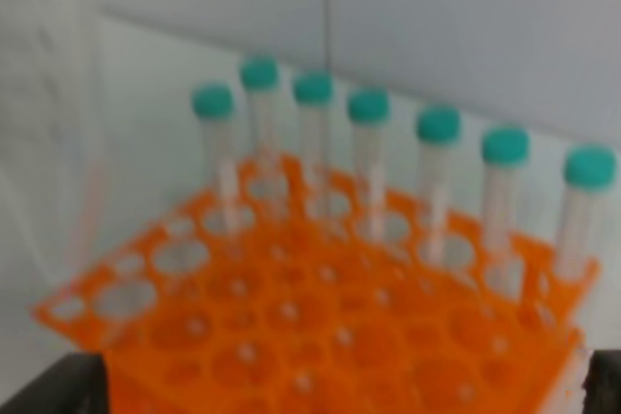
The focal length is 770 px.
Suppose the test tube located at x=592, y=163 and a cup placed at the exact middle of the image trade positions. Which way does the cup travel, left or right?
Right
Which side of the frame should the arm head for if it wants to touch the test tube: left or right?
Right
